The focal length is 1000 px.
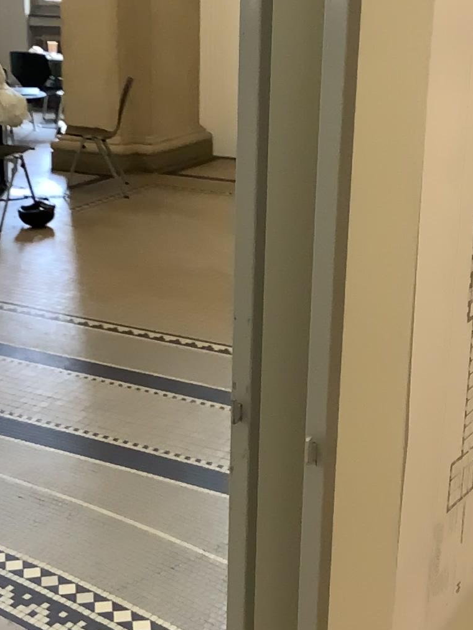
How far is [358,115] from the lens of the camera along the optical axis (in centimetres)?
90

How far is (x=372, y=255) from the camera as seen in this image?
1001mm

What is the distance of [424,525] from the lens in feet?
4.25

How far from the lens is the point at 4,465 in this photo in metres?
3.19

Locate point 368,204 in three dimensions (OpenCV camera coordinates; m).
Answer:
(0.13, -0.11, 0.97)

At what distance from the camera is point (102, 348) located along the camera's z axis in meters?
4.18

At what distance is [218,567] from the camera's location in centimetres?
267

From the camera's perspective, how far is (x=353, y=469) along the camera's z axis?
3.55ft

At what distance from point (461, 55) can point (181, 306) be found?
11.9ft

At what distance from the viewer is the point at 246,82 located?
97 centimetres

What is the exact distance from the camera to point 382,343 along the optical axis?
3.53ft

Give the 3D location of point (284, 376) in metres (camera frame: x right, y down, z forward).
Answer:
(0.05, 0.07, 1.15)

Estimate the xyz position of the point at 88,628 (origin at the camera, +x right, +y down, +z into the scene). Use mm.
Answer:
(-354, 747, 2409)
